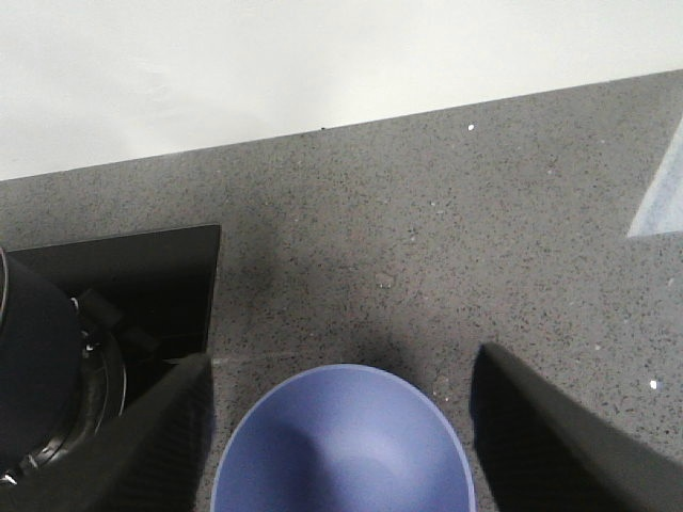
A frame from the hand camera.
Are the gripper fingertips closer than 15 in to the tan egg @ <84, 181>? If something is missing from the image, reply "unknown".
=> unknown
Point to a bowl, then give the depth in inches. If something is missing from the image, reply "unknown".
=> <343, 442>, 14 in
